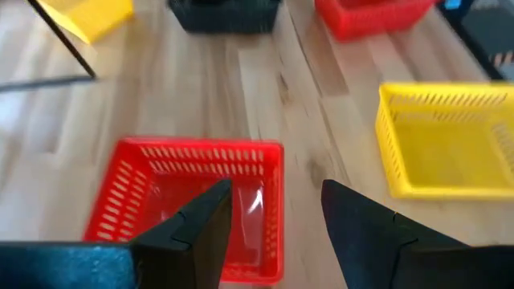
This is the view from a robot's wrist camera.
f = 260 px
1. Fingertips: closer than 10 centimetres to the red basket at [144, 193]? Answer in JSON.
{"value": false}
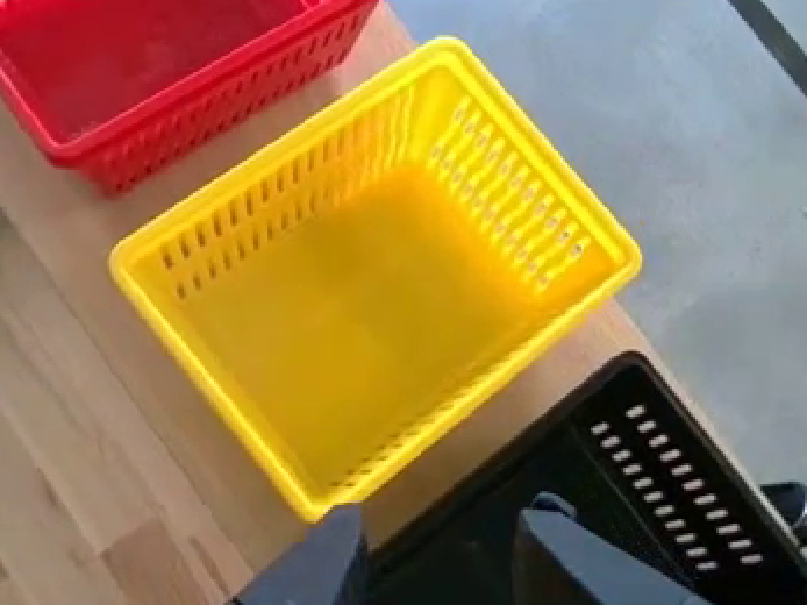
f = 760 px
2. Fingertips: closer than 30 centimetres to the yellow basket at [373, 299]? Answer in JSON.
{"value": true}
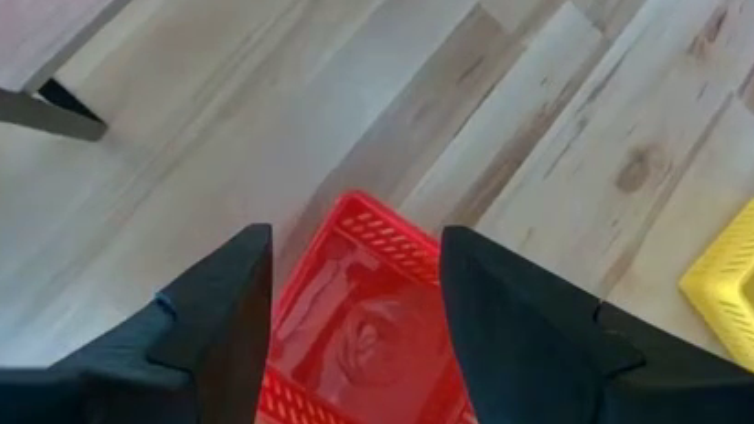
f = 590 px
3. Fingertips: closer than 10 centimetres to the red basket at [354, 348]? Answer in JSON.
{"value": false}
